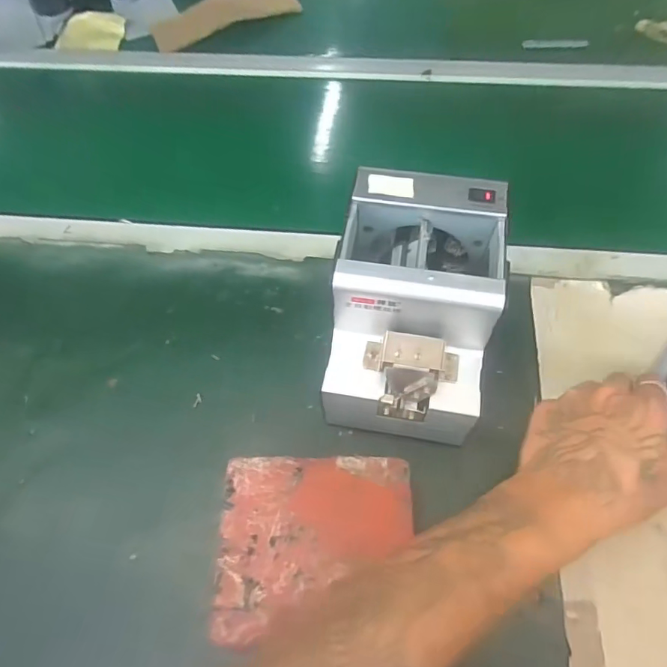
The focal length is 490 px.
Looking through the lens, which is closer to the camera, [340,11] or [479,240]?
[479,240]

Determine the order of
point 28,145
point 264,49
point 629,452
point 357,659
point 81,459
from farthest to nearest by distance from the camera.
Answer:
1. point 28,145
2. point 264,49
3. point 81,459
4. point 629,452
5. point 357,659

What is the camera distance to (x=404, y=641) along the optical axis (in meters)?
0.255

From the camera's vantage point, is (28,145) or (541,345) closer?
(541,345)

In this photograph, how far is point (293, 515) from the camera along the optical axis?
1.222 ft

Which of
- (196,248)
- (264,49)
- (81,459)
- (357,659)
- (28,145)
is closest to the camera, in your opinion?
(357,659)

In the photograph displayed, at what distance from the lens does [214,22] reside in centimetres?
80.5

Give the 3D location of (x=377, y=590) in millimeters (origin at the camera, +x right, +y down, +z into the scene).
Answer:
(24, 142, 271)

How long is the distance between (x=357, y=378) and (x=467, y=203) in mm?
162

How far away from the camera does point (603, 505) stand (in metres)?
0.300

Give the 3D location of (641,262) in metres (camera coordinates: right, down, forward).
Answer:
(0.327, -0.075, 0.523)

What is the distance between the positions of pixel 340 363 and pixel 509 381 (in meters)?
0.176

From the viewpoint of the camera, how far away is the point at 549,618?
14.37 inches

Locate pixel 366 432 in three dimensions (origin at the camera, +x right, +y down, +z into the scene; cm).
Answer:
(2.9, 8.9, 44.3)

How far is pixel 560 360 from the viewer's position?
1.551 ft

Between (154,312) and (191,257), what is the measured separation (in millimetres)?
75

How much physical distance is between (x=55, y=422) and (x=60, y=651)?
0.200 metres

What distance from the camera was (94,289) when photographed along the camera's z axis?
1.701 ft

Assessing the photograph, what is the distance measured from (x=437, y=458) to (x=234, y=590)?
0.643 feet

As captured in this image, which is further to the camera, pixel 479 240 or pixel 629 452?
pixel 479 240

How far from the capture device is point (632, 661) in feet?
1.160

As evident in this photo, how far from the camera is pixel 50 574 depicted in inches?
16.99

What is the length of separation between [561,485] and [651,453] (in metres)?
0.062
